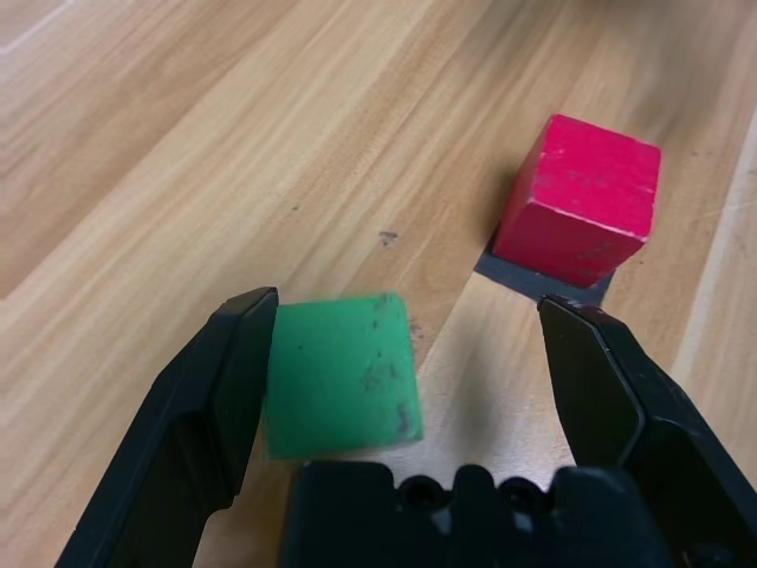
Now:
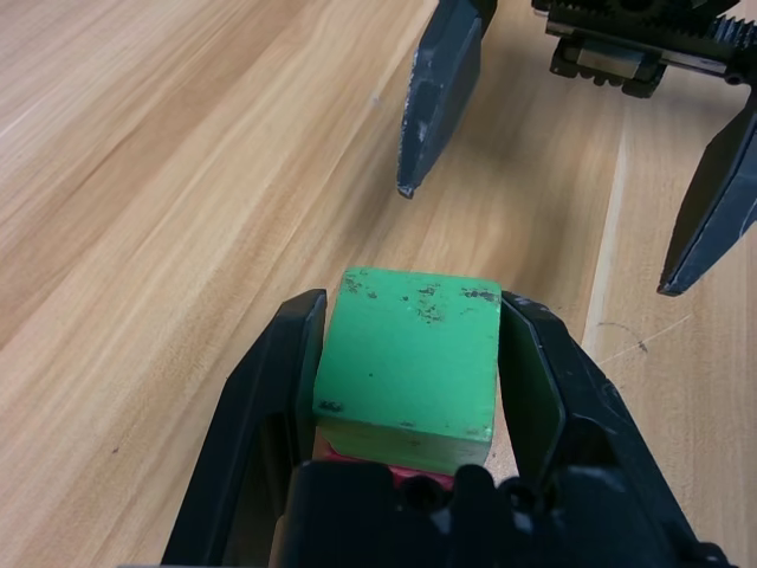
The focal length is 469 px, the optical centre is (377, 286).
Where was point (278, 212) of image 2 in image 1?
[437, 31]
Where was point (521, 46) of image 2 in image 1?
out of view
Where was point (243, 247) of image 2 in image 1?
[404, 58]
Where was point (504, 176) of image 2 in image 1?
[662, 27]
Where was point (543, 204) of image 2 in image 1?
[701, 57]
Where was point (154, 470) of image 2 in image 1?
[329, 231]
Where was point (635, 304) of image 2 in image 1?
out of view
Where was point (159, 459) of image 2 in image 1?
[333, 223]
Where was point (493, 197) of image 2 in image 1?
[650, 45]
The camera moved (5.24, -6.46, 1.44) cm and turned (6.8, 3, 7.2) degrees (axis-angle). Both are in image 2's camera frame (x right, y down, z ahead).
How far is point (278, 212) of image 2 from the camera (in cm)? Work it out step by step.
In image 1: (437, 31)
Lens distortion: small
With the camera's turn undone = (437, 31) rotated by (-6.8, -3, -7.2) degrees = (383, 96)
Disparity in y = 96 - 212 = -116 px
Pixels from centre = 96 - 286 = -190 px
Depth = (focal length * move down - pixels from centre * move ahead) / disparity = (469 * (-6.46) - (-190) * 1.44) / (-116) = (-3029.74 - (-273.6)) / (-116) = -2756.14 / (-116) = 23.8 cm
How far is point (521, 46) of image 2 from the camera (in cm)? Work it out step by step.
In image 1: out of view, so can't triangulate
Depth by eye: about 31.6 cm
